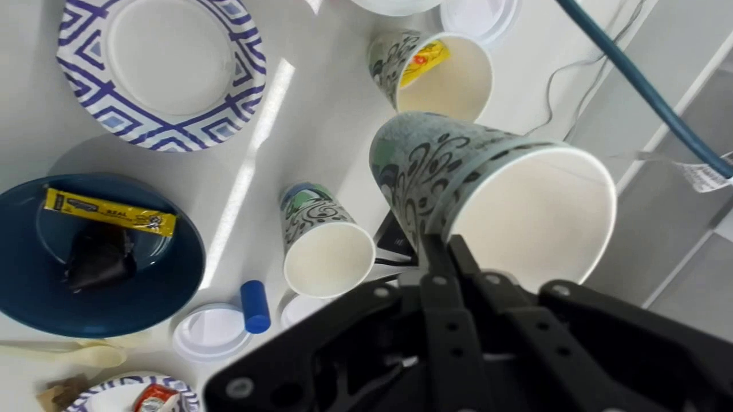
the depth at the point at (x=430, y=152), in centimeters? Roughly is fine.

~19cm

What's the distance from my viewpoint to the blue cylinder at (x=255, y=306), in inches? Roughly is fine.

~19in

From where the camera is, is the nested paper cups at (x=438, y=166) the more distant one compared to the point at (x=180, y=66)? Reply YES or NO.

NO

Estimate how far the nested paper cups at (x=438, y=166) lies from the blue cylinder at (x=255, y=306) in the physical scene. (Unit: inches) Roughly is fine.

~14in

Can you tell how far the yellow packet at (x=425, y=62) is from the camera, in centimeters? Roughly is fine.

~39cm

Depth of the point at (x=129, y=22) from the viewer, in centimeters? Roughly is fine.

~34cm

